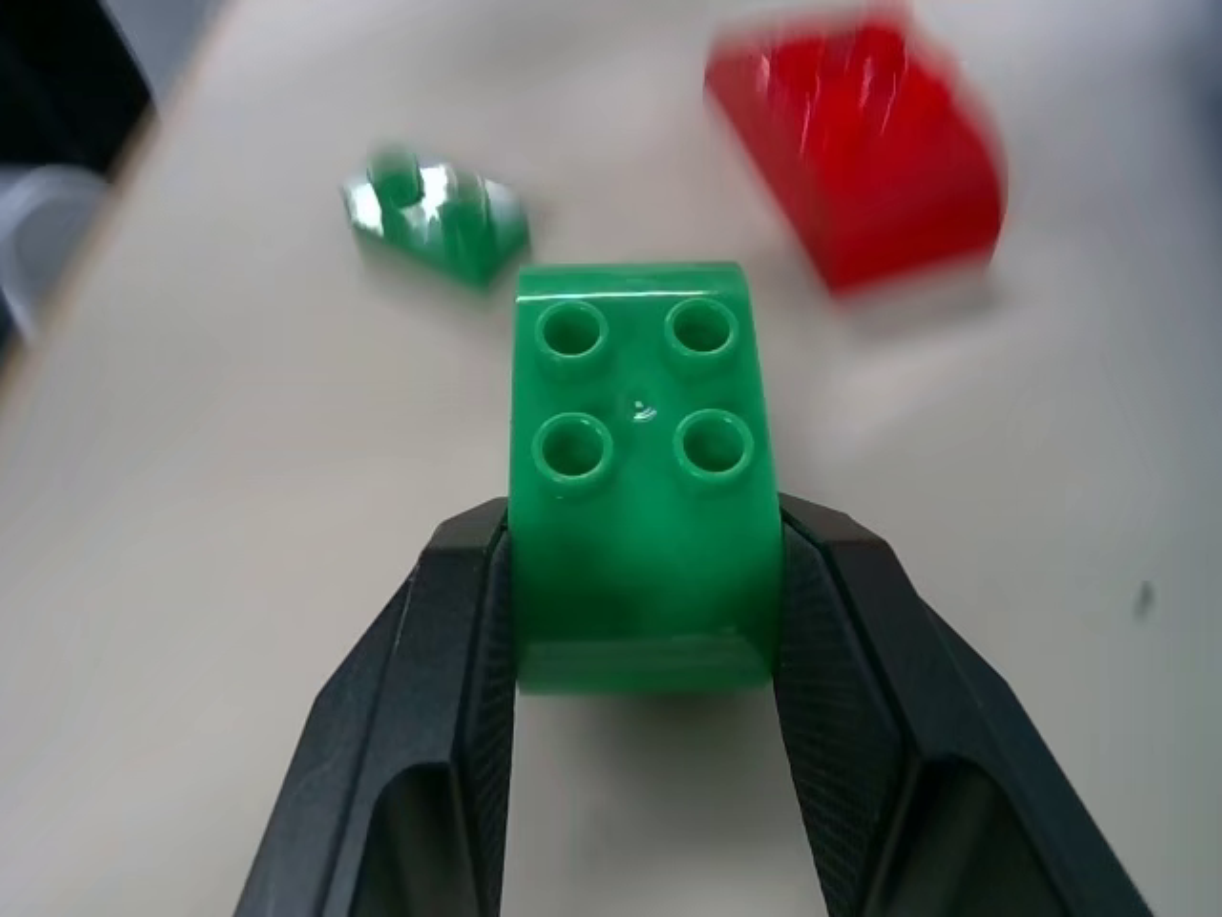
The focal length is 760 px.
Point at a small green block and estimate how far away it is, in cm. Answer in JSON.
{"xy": [642, 478], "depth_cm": 8.6}
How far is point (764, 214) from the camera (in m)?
0.145
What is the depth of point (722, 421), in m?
0.086
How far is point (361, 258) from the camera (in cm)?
14.6
